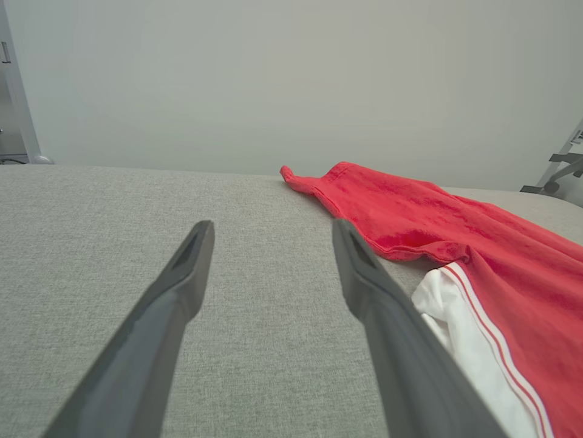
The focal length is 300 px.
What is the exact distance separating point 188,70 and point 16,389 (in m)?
0.484

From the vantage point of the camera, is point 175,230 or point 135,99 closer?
point 175,230

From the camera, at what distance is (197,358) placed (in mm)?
174

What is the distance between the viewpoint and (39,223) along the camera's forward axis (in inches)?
9.08

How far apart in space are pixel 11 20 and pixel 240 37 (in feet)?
1.184

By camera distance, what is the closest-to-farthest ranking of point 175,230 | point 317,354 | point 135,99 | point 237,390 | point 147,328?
1. point 147,328
2. point 237,390
3. point 317,354
4. point 175,230
5. point 135,99

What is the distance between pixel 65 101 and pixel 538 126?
936 millimetres

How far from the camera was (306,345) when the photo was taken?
19.9 cm

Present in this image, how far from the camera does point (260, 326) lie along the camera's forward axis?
0.202m

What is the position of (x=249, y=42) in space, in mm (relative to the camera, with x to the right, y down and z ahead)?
(-67, -290, 472)

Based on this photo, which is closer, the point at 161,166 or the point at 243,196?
the point at 243,196

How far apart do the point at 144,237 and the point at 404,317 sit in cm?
22.8

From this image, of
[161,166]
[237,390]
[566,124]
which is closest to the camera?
[237,390]

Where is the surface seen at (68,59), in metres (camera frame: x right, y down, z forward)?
(-0.365, -0.263, 0.437)

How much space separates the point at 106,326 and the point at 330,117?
506 millimetres

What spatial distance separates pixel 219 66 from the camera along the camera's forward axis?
1.587ft

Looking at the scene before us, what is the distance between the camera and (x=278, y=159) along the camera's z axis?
596 mm

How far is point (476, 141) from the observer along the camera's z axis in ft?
2.133

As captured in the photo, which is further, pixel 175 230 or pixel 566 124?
pixel 566 124

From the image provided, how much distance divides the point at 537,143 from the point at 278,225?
0.690 m

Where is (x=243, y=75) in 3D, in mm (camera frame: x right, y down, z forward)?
(-82, -247, 499)

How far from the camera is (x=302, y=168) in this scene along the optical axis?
61.7 centimetres

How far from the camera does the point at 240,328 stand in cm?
19.7
